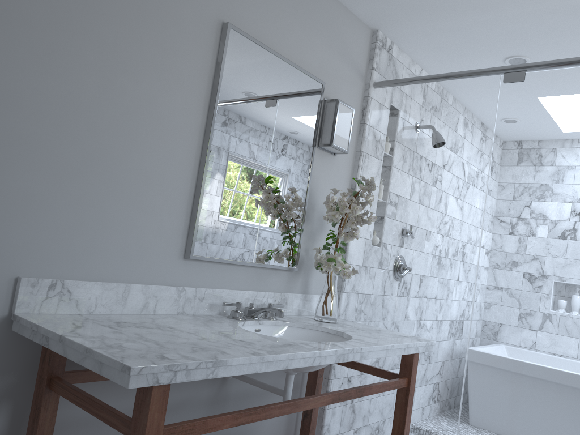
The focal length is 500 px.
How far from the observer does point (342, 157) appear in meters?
2.80

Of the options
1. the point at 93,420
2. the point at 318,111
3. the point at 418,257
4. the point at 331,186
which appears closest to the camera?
the point at 93,420

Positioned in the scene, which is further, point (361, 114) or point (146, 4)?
point (361, 114)

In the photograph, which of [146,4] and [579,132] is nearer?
[146,4]

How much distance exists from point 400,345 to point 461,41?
72.5 inches

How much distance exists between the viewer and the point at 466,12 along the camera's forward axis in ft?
8.54

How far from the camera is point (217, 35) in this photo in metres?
2.05

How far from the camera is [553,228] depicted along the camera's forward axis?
6.25m

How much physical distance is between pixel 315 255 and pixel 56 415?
1363mm

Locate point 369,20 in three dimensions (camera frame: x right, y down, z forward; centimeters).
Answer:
(45, -111, 284)

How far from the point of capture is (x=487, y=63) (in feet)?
10.4

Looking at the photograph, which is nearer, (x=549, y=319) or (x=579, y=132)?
(x=549, y=319)

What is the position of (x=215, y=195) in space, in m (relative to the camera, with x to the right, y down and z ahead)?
(-0.31, -0.09, 2.06)

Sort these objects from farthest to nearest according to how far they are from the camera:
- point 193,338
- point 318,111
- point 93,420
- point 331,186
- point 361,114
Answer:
1. point 361,114
2. point 331,186
3. point 318,111
4. point 93,420
5. point 193,338

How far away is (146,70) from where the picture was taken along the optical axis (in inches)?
71.2

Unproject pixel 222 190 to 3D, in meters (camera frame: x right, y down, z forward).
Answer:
(-0.28, -0.11, 2.09)

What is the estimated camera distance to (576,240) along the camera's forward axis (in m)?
6.03

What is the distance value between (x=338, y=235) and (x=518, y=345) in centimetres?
434

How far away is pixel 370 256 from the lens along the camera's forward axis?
5721 millimetres

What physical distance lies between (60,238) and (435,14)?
85.4 inches

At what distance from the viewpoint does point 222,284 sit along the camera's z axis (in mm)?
2163

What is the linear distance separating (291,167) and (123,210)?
3.00 feet

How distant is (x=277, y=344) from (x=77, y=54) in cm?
114
